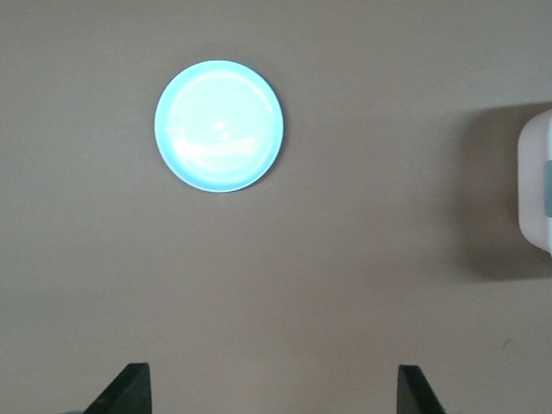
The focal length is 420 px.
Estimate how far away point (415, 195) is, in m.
0.625
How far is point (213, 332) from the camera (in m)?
0.666
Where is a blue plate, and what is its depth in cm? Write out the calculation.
Pixel: (218, 116)
Edges: (219, 61), (219, 191)
Size in pixels = 191 - 61 = 130 px
True size ~ 18.4 cm
Depth = focal length * true size / size in pixels = 420 * 18.4 / 130 = 59.4 cm
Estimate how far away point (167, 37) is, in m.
0.605
